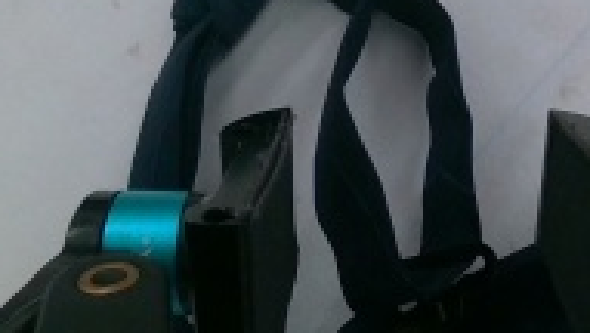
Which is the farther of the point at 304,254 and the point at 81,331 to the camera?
the point at 304,254

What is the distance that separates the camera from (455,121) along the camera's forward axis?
0.127 m

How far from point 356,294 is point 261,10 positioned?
0.230 ft

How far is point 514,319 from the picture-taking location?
3.71 inches

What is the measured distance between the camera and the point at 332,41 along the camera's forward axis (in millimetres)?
137

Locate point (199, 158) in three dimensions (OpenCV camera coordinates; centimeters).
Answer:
(-1.9, -0.2, 13.6)

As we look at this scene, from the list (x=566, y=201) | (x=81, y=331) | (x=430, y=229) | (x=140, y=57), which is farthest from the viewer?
(x=140, y=57)

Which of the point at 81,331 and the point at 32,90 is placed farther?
the point at 32,90

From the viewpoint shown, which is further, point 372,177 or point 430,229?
point 430,229

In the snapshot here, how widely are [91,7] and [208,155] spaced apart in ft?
0.150

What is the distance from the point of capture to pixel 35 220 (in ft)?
0.480

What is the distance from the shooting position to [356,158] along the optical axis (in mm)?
98

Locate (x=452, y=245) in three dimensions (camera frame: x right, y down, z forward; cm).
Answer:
(2.7, 1.3, 11.3)

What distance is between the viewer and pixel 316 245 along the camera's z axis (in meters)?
0.131

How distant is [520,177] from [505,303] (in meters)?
0.036

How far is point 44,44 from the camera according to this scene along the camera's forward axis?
6.02 inches

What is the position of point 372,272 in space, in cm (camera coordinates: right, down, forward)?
(1.1, 1.5, 9.6)

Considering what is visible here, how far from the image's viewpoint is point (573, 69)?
0.124m

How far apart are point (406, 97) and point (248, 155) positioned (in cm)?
5.2

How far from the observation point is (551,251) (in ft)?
0.302

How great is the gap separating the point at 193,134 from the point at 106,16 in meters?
0.046

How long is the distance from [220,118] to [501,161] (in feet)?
0.189

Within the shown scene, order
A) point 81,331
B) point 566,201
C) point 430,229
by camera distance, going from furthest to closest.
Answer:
point 430,229 > point 566,201 > point 81,331
